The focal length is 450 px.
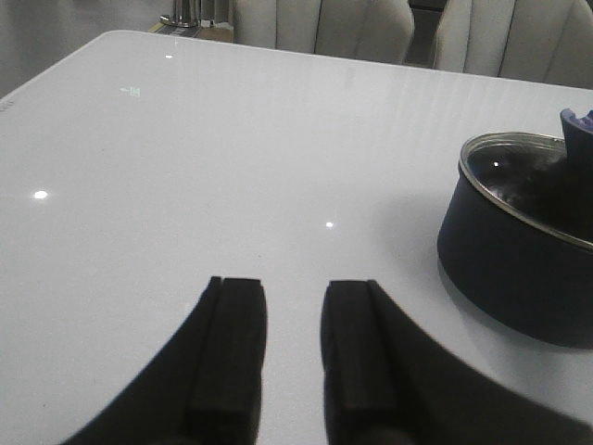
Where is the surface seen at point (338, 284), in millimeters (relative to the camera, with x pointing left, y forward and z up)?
(-10, 111, -20)

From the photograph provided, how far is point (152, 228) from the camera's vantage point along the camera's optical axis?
0.38 metres

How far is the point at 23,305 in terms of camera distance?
302 mm

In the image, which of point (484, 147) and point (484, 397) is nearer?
point (484, 397)

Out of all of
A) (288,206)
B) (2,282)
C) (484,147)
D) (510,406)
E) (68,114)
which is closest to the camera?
(510,406)

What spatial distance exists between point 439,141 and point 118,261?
42.6 centimetres

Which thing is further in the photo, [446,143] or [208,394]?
[446,143]

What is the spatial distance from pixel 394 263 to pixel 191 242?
0.553ft

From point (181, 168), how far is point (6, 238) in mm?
168

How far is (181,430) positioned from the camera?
6.9 centimetres

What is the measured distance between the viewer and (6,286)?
0.31 meters

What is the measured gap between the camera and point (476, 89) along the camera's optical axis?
797mm

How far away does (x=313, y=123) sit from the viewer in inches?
23.66

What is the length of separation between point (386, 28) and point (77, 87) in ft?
2.85

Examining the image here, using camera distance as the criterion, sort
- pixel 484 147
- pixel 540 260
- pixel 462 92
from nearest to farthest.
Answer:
pixel 540 260 < pixel 484 147 < pixel 462 92

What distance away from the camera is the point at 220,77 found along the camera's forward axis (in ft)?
2.32

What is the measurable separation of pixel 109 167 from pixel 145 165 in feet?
0.11

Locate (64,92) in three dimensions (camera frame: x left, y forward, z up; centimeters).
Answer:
(29.8, 58.5, 14.0)

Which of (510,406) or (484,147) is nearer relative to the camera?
(510,406)

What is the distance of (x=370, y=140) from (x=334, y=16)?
32.66 inches

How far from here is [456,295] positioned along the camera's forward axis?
0.35 m

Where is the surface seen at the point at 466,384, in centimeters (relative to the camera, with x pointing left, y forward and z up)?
(-2.8, 7.5, -3.0)

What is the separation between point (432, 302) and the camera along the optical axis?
1.125 feet
